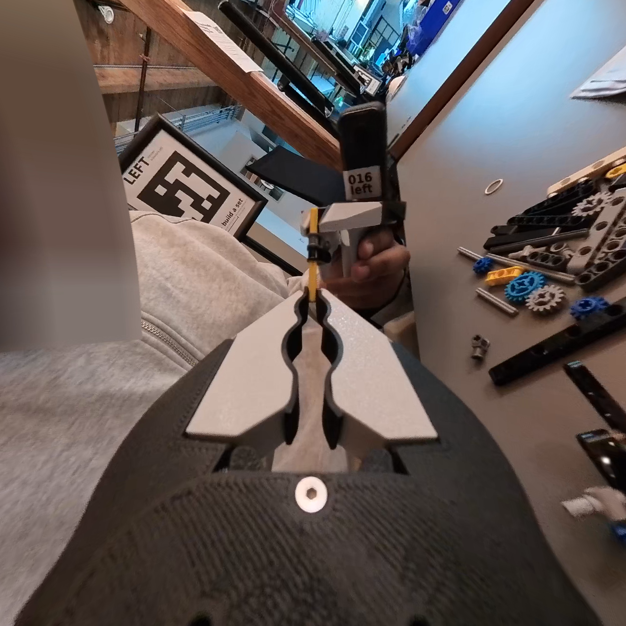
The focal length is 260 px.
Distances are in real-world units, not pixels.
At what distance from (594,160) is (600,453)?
0.199 meters

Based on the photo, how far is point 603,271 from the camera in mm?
130

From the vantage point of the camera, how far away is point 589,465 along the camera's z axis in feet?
0.340

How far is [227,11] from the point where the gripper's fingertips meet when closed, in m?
0.794

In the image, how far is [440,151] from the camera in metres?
0.440

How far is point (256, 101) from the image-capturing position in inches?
62.98

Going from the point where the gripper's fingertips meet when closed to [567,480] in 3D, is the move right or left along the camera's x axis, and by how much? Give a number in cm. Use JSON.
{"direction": "right", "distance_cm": 10.3}

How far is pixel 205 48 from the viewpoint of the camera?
1469 millimetres

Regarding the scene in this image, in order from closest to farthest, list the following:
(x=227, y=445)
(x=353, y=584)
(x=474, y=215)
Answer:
(x=353, y=584) → (x=227, y=445) → (x=474, y=215)

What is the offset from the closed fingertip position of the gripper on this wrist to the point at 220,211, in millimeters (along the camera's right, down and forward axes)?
(-236, -245, 518)

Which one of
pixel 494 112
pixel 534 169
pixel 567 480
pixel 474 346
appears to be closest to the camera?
pixel 567 480

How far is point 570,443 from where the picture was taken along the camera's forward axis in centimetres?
11.2

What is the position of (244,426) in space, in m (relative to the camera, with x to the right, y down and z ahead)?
(-0.017, 0.028, 0.066)

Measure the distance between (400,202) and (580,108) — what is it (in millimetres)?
173

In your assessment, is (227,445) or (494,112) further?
(494,112)

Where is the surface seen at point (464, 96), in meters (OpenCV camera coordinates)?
(0.287, -0.409, 0.496)

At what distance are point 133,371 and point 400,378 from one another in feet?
0.664

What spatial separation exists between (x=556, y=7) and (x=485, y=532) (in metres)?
0.648

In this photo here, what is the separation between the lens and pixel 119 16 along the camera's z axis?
2700 millimetres

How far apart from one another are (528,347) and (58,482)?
276 mm

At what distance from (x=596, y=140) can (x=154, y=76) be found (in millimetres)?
4785

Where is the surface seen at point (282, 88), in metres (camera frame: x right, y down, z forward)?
(-0.081, -0.603, 0.705)

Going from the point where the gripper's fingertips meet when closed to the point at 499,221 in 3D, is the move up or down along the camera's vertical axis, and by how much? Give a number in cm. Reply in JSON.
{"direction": "up", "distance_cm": 6.4}

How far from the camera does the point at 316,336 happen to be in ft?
0.994

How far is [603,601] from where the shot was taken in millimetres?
85

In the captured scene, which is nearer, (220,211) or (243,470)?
(243,470)

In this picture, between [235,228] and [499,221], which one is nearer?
[499,221]
